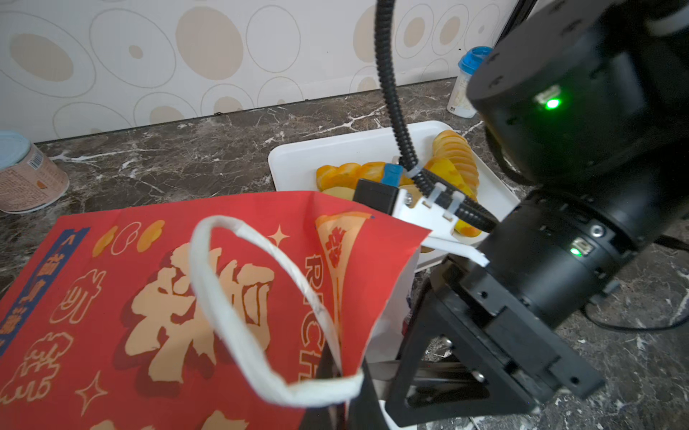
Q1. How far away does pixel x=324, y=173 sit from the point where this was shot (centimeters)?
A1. Somewhere near 37 cm.

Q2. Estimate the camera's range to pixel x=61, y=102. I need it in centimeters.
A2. Roughly 38 cm from the viewpoint.

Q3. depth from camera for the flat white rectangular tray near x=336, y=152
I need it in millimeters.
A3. Estimated at 439 mm.

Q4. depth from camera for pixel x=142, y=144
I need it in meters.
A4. Approximately 0.40 m.

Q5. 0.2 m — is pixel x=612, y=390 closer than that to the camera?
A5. no

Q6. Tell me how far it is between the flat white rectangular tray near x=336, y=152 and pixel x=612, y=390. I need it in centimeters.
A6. approx 46 cm

